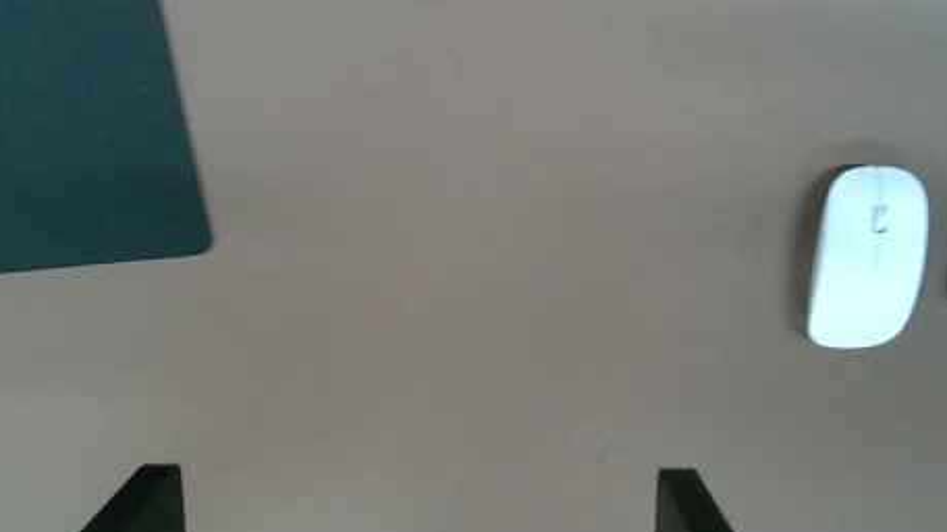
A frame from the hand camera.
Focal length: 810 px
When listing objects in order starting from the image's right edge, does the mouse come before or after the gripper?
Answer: Before.
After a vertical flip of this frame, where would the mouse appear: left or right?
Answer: Right.
